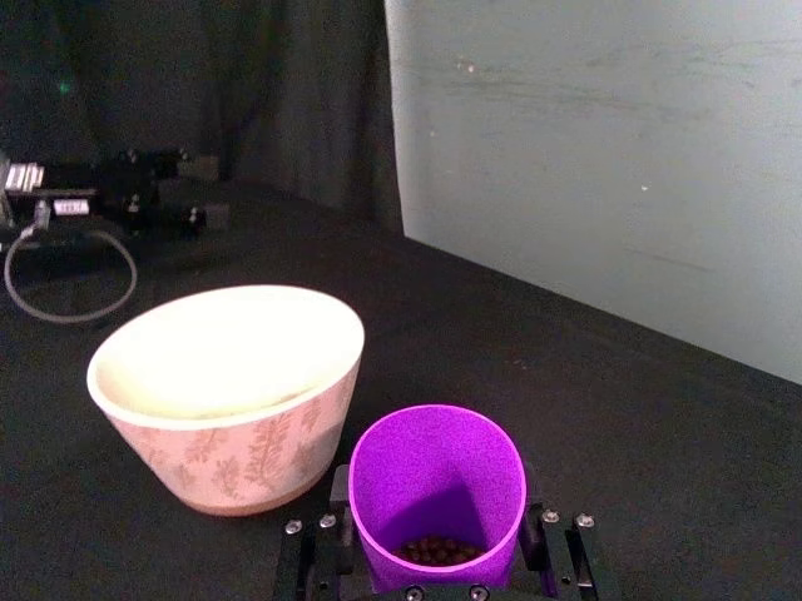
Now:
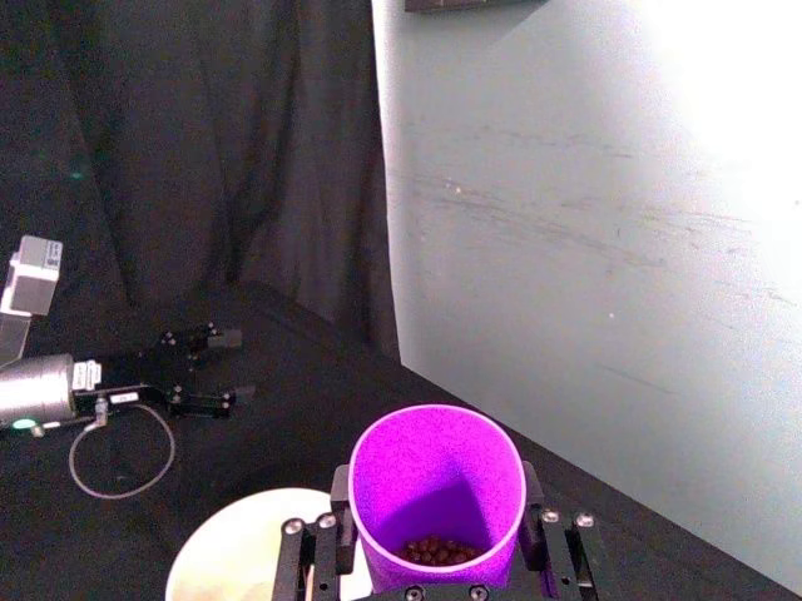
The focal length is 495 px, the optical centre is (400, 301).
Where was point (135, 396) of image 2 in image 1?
[85, 206]
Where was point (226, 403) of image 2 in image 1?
[193, 217]
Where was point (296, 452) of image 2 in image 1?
hidden
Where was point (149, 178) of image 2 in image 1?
[128, 49]
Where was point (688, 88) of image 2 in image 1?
out of view
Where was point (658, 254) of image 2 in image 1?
[702, 104]
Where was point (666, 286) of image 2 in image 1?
[710, 141]
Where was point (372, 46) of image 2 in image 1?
out of view
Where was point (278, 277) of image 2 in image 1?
[276, 179]
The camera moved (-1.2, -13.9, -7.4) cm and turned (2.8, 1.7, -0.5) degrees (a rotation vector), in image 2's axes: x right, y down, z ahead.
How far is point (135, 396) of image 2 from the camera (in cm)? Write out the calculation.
In image 1: (85, 206)
Lens distortion: small
Without the rotation = (85, 206) rotated by (-2.8, -1.7, 0.5) degrees = (67, 226)
Disparity in y = 226 - 396 = -170 px
Pixels from centre = 226 - 301 = -75 px
Depth = (focal length · move down - pixels from centre · move ahead) / disparity = (495 · (-13.9) - (-75) · (-7.4)) / (-170) = (-6880.5 - 555) / (-170) = -7435.5 / (-170) = 43.7 cm
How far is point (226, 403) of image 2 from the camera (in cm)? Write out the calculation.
In image 1: (193, 217)
Lens distortion: small
Without the rotation = (193, 217) rotated by (-2.8, -1.7, 0.5) degrees = (178, 239)
Disparity in y = 239 - 403 = -164 px
Pixels from centre = 239 - 301 = -62 px
Depth = (focal length · move down - pixels from centre · move ahead) / disparity = (495 · (-13.9) - (-62) · (-7.4)) / (-164) = (-6880.5 - 458.8) / (-164) = -7339.3 / (-164) = 44.8 cm
